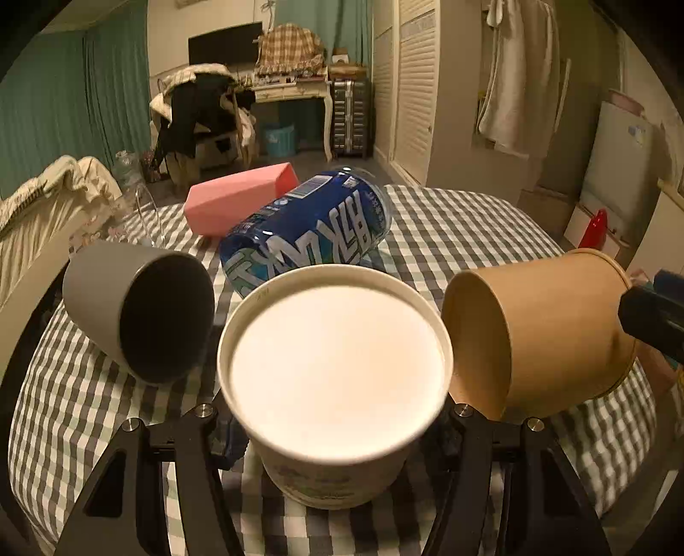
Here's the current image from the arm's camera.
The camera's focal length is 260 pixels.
The image puts the spot at pixel (166,365) at a depth of 12.3 cm.
The distance between the lens and the spot at pixel (448,220) is 25.9 cm.
Measured from the camera, the spot at pixel (213,108) is 103.3 cm away.
The estimated distance from the spot at pixel (503,194) to the spot at pixel (184,134) is 177.9 cm.
Along the camera's viewing axis, the spot at pixel (470,350) is 11.6 cm out.
The z-distance from the camera to the spot at pixel (509,234) is 24.6 cm.
